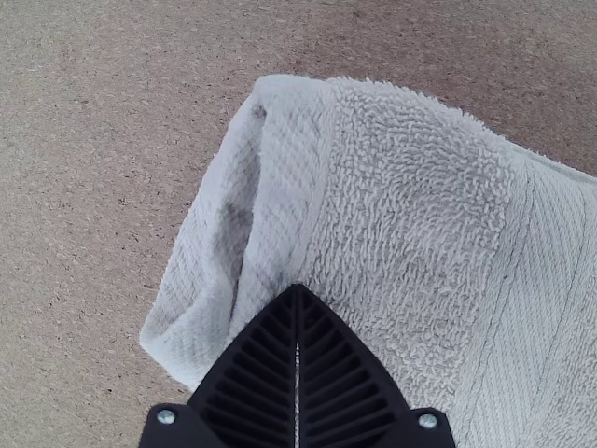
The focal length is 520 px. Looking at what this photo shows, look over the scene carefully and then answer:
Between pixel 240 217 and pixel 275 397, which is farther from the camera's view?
pixel 240 217

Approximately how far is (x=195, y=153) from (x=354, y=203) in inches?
2.12

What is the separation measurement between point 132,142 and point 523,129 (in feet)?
0.428

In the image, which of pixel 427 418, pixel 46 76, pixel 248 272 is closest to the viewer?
pixel 427 418

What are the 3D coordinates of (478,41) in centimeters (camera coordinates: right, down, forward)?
(6.1, -6.8, 15.9)

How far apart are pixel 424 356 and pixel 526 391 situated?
0.040 meters

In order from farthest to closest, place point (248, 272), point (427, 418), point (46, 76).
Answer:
point (46, 76) → point (248, 272) → point (427, 418)

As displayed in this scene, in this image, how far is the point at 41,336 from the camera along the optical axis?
0.507 feet

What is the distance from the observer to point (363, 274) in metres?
0.143

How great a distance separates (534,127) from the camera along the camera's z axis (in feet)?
0.514

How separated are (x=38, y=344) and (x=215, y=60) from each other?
4.56 inches

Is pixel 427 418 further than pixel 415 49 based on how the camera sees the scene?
No

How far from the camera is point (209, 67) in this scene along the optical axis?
15.9 centimetres

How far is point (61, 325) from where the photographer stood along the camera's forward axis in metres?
0.155

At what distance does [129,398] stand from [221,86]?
10.7 centimetres

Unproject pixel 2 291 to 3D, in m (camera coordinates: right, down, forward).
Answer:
(-0.111, 0.021, 0.155)

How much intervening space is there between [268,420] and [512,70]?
0.452 ft

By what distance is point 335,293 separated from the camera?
0.470ft

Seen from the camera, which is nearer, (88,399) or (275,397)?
(275,397)

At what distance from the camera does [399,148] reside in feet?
0.456

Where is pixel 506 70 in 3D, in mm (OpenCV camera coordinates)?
(70, -57, 158)

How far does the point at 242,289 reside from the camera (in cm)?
14.0

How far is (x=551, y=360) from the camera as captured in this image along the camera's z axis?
5.72 inches
